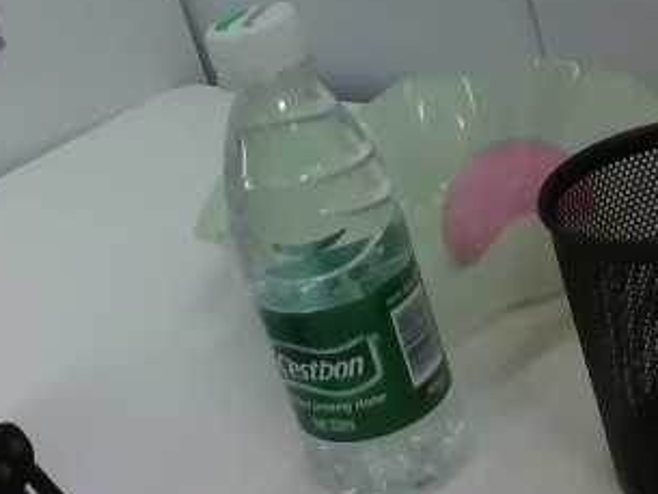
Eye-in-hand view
Question: Which is further off, the spot at (9, 14) or the bottle seen at (335, 292)?
Answer: The spot at (9, 14) is the farther one.

Question: depth of the spot at (290, 385)
Answer: Its depth is about 470 mm.

Question: The spot at (115, 380) farther than the spot at (620, 225) by?
Answer: It's 173 mm deeper.

Question: What is the distance between the camera and the spot at (434, 244)?
Answer: I'd estimate 628 mm.

Question: What is the direct line distance between the bottle seen at (335, 292) and the spot at (290, 385)?
Answer: Close to 48 mm.

Question: Could you estimate how far the spot at (227, 5) is from the camera?
Answer: 974 mm.

Question: Checking: how far is the spot at (167, 175) from my camera right now?
Answer: The depth is 851 mm.

